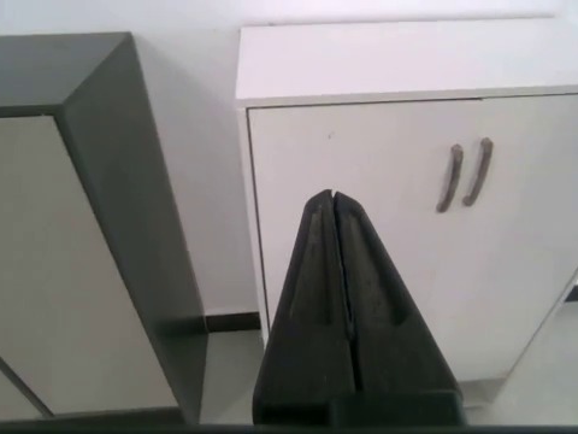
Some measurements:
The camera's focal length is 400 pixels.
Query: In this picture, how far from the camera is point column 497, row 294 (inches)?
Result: ~22.1 inches.
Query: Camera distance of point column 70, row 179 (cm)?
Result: ~39.6 centimetres.
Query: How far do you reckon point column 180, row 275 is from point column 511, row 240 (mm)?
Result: ~544 millimetres.
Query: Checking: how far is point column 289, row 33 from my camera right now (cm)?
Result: ~52.8 centimetres.
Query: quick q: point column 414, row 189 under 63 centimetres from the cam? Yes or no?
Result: Yes.
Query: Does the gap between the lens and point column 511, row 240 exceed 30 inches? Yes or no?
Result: No.
